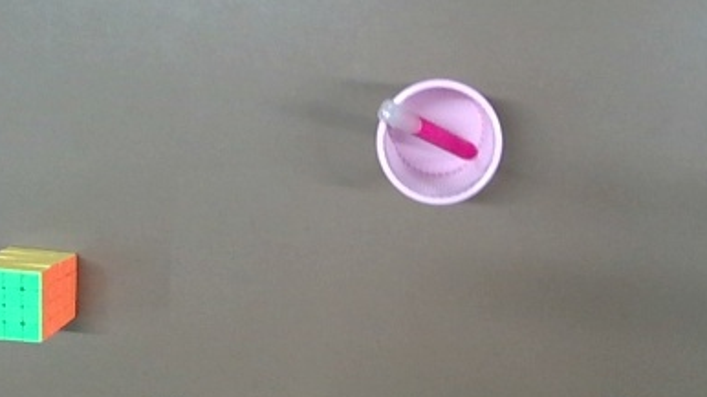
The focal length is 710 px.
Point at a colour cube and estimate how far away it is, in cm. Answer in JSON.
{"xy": [21, 289], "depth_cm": 55.8}
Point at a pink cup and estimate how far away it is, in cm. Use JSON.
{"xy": [436, 180], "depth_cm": 58.1}
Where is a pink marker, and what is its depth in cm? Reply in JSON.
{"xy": [394, 116], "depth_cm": 50.0}
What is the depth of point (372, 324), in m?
0.631
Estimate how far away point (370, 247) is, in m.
0.620
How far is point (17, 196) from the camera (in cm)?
60.4
